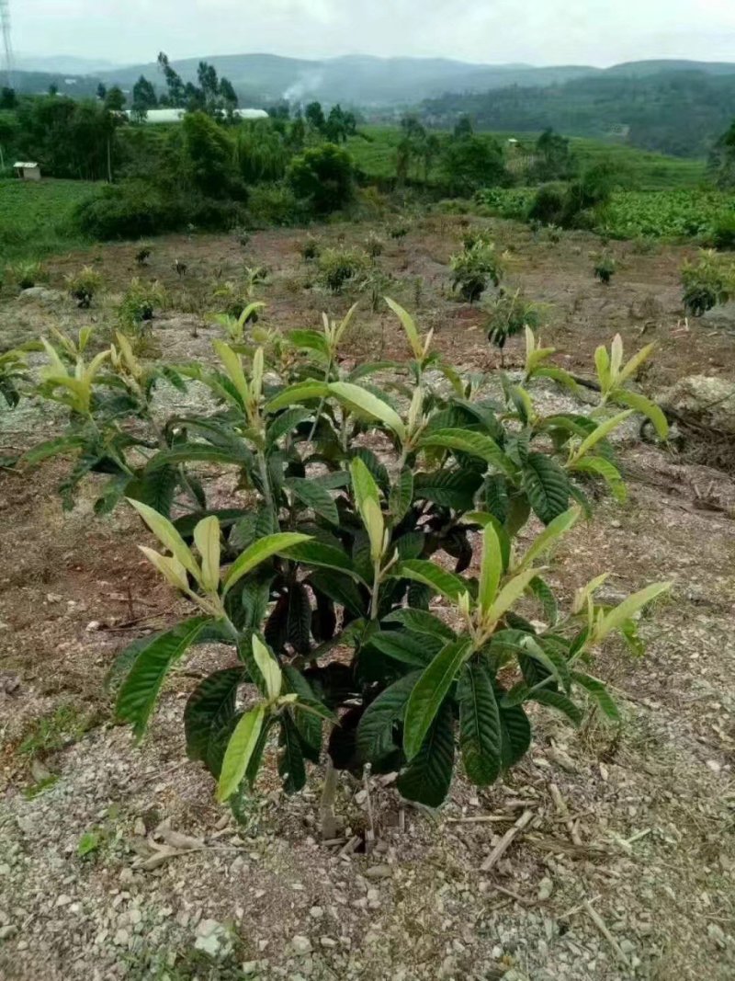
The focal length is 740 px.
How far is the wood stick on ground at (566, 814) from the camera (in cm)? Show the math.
Edge pixels: (549, 783), (580, 845)
Actual size ≈ 20.0 cm
Apparent size = √((580 - 549)² + (845 - 783)²) = 69 px
Depth = focal length × actual size / apparent size = 740 × 20.0 / 69 = 214.5 cm
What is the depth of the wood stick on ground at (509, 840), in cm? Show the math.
Edge pixels: (531, 809), (482, 871)
Actual size ≈ 21.4 cm
Apparent size = √((531 - 482)² + (871 - 809)²) = 79 px
Depth = focal length × actual size / apparent size = 740 × 21.4 / 79 = 200.5 cm
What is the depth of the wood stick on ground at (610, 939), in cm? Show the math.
Edge pixels: (583, 900), (630, 969)
Actual size ≈ 20.3 cm
Apparent size = √((630 - 583)² + (969 - 900)²) = 83 px
Depth = focal length × actual size / apparent size = 740 × 20.3 / 83 = 181.0 cm
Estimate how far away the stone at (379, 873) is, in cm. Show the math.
Edge pixels: (364, 875), (391, 870)
Actual size ≈ 7.2 cm
Apparent size = √((391 - 364)² + (875 - 870)²) = 27 px
Depth = focal length × actual size / apparent size = 740 × 7.2 / 27 = 197.3 cm
